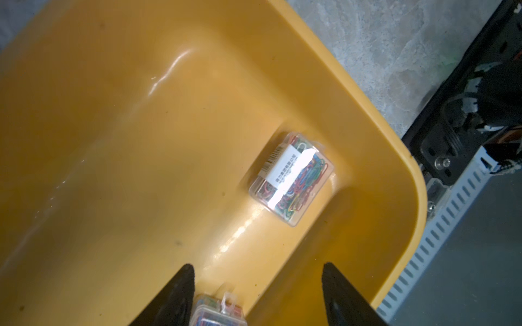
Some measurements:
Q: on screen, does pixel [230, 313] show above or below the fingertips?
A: Below
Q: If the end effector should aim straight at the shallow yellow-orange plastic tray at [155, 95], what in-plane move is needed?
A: Left 8.5 centimetres / up 6.9 centimetres
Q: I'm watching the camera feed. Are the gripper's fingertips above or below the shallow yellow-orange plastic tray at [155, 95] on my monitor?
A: Below
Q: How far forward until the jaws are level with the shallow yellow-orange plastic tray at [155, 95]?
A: 9.8 centimetres
